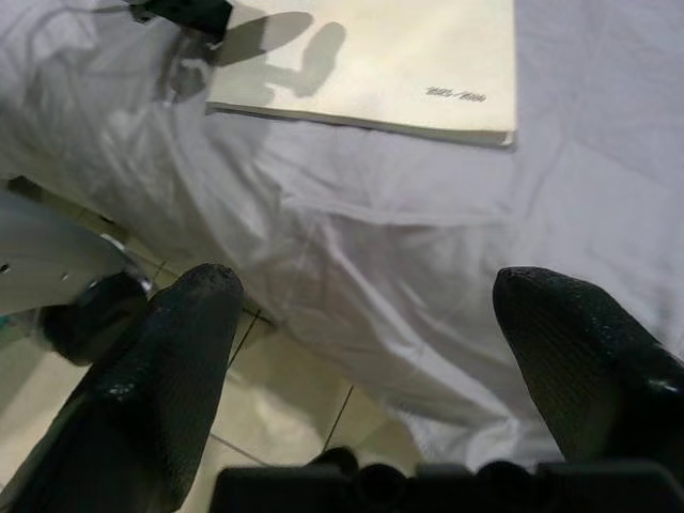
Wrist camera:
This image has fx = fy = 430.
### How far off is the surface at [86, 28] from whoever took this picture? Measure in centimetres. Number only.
29.5

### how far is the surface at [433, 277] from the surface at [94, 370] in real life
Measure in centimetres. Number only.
24.1

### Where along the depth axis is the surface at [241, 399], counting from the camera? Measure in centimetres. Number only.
67.2

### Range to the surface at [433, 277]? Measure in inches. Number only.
11.2

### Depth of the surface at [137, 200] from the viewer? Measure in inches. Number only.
12.7

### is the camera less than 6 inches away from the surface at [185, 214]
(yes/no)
No

